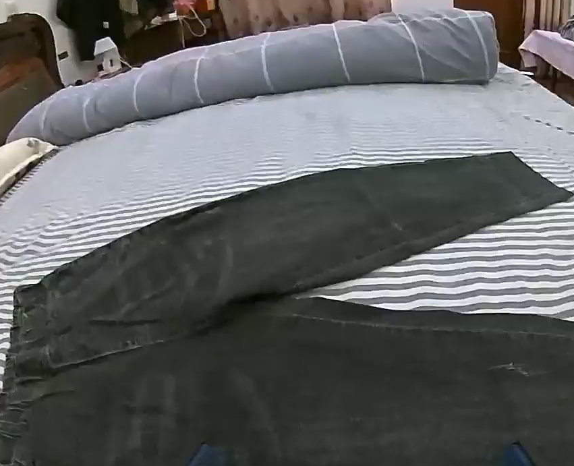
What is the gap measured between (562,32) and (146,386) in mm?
2769

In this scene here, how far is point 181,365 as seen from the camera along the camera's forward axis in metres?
0.328

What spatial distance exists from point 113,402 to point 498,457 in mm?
303

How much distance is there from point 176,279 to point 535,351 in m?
0.344

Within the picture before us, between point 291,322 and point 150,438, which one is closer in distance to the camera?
point 150,438

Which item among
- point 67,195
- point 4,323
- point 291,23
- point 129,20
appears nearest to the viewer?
point 4,323

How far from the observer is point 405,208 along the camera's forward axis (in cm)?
46.6

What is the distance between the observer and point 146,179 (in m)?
0.689

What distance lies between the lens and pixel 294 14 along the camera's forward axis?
299.5cm

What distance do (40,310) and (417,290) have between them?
42.2 centimetres

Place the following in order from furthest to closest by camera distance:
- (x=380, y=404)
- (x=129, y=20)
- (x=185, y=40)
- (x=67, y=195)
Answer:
(x=185, y=40) > (x=129, y=20) > (x=67, y=195) > (x=380, y=404)

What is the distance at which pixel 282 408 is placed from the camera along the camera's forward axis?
10.96 inches

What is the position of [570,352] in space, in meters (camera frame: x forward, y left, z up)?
(0.267, -0.227, -0.087)

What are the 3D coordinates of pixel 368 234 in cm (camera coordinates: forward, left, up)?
(43.0, -8.5, -0.1)

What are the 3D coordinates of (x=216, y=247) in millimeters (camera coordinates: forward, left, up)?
(453, 78, -14)

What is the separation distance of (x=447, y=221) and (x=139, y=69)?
3.408 ft

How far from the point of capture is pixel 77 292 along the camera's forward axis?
1.453ft

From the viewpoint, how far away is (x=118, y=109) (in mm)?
1063

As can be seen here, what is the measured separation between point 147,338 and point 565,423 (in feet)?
1.174

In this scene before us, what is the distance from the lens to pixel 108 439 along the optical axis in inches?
11.00

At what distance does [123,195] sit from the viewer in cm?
65.6

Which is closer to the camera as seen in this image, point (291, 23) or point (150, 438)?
point (150, 438)

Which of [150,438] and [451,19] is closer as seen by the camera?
[150,438]
